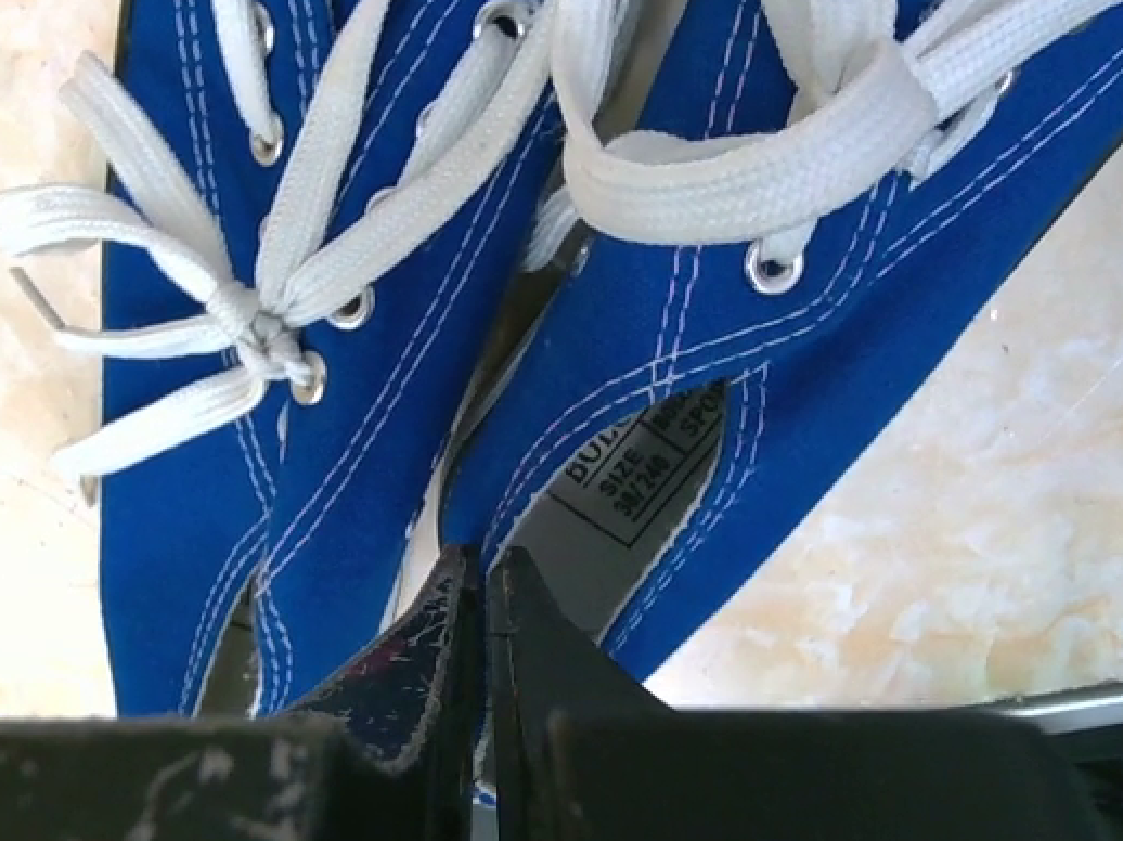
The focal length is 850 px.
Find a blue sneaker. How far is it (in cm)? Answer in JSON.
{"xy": [840, 174], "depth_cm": 10.3}
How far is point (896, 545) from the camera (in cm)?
20.7
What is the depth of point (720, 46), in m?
0.12
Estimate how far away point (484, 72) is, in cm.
12.8
